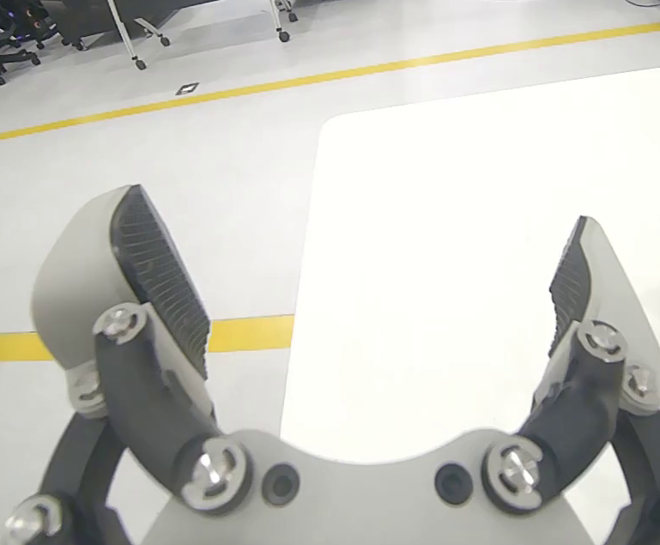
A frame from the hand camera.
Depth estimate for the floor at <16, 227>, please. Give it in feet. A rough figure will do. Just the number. 6
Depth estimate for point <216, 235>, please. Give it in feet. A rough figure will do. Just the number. 5
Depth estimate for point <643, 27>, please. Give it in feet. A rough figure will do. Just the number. 5
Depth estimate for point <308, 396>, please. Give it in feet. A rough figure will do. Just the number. 1
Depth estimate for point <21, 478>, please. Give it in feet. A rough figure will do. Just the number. 4
